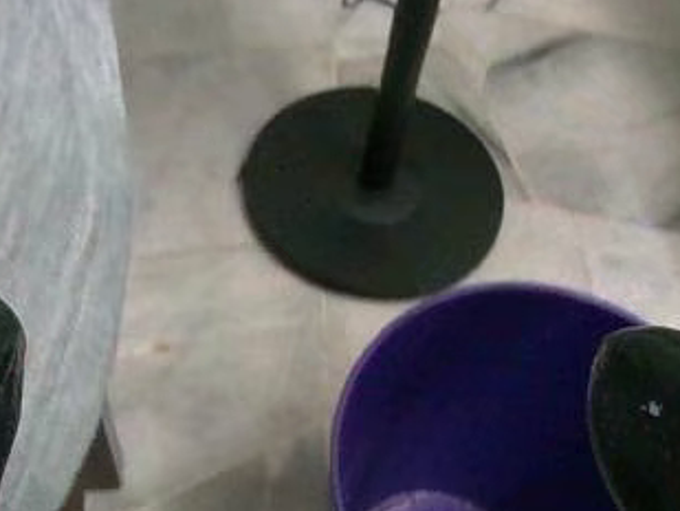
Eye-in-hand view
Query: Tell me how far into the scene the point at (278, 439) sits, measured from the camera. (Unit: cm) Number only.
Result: 83.0
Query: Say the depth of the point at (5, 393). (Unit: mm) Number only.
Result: 92
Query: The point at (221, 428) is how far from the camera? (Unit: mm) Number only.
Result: 827
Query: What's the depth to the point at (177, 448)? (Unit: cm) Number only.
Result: 81.1
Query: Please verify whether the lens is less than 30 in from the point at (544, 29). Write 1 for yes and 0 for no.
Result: 0
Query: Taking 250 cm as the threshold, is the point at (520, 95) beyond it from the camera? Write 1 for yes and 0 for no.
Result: 0
